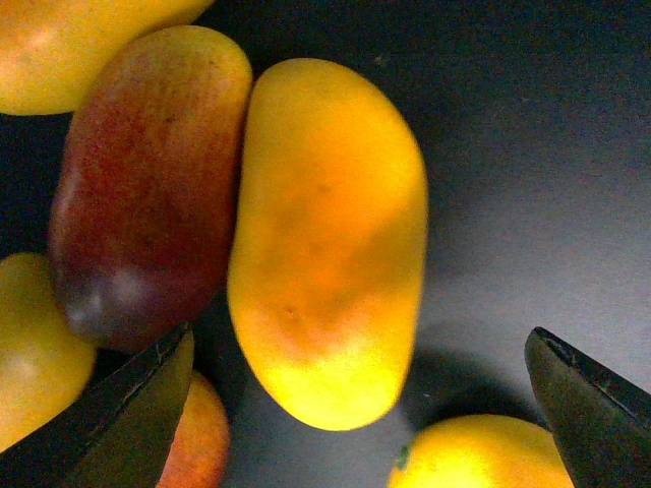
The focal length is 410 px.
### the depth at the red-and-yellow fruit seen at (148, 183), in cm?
~12.0 cm

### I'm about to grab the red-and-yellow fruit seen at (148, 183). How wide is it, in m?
~0.056 m

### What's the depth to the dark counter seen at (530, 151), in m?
~0.146 m

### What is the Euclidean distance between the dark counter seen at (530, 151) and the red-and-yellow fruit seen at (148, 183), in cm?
~13.1 cm

